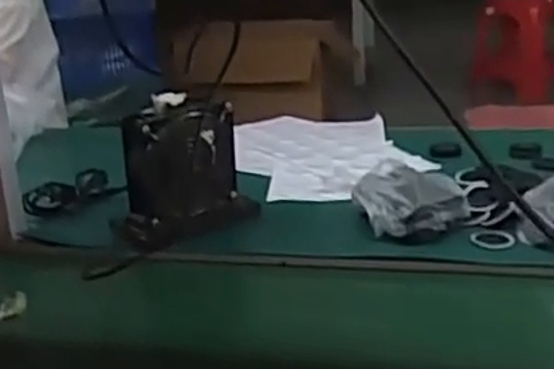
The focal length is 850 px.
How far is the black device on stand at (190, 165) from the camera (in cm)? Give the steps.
Endpoints: (187, 98), (187, 238)
Physical size ~ 15.2 cm
Apparent size = 238 - 98 = 140 px
Depth = focal length * physical size / apparent size = 850 * 15.2 / 140 = 92.3 cm
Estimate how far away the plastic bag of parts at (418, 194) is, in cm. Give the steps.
Endpoints: (351, 200), (466, 201)
Physical size ~ 12.3 cm
Apparent size = sqrt((466 - 351)**2 + (201 - 200)**2) = 115 px
Depth = focal length * physical size / apparent size = 850 * 12.3 / 115 = 90.9 cm
